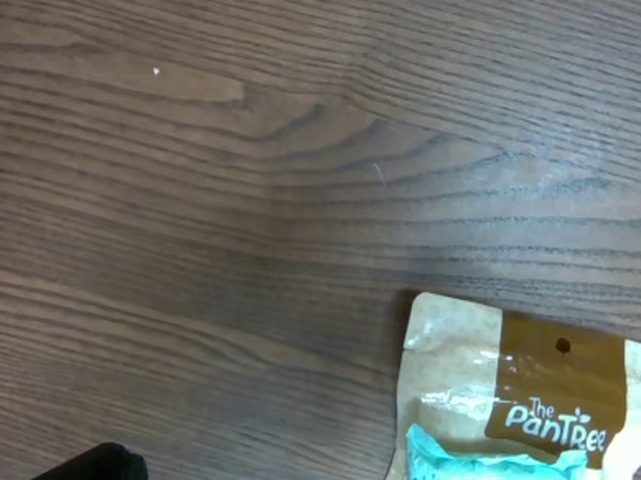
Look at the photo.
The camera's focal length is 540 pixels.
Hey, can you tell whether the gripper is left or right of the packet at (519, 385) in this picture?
Left

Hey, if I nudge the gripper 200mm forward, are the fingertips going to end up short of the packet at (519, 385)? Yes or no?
No

